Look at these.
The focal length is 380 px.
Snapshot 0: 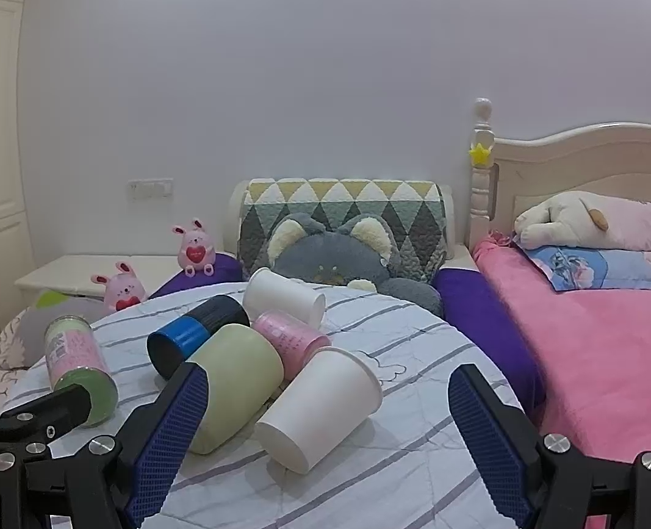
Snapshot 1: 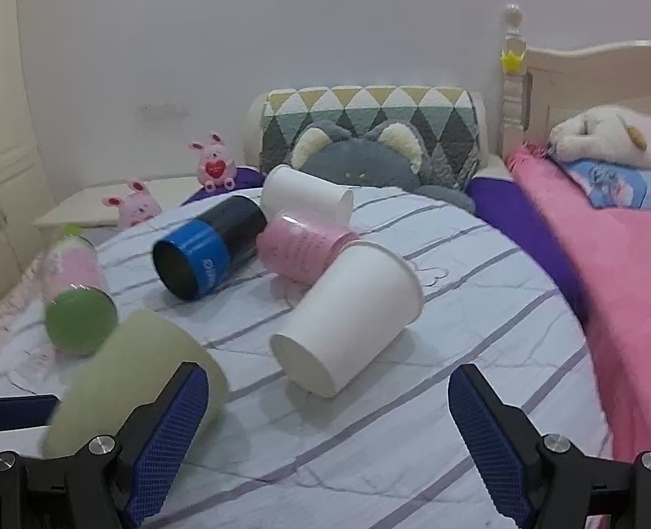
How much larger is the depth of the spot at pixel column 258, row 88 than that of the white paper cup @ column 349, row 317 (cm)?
100.2 cm behind.
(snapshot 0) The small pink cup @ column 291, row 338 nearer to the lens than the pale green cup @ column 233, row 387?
Nope
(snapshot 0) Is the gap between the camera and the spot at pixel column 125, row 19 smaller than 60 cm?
Nope
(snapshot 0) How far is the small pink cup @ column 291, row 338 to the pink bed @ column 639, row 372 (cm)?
The distance is about 66.1 cm.
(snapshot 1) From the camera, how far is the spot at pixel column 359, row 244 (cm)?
It's roughly 25.2 cm from the lens.
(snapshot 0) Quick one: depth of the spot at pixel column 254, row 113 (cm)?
126.2 cm or so.
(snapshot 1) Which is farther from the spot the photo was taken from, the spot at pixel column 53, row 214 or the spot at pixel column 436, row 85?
The spot at pixel column 53, row 214.
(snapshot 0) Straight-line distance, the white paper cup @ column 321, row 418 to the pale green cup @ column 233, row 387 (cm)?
Approximately 7.6 cm.
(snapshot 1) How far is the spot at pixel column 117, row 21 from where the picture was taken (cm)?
The depth is 112.1 cm.
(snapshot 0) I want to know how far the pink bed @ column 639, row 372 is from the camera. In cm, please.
It's 50.7 cm away.
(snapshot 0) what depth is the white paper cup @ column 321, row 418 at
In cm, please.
About 25.1 cm from the camera.
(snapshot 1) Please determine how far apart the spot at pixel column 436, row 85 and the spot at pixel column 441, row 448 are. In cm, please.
118.3 cm
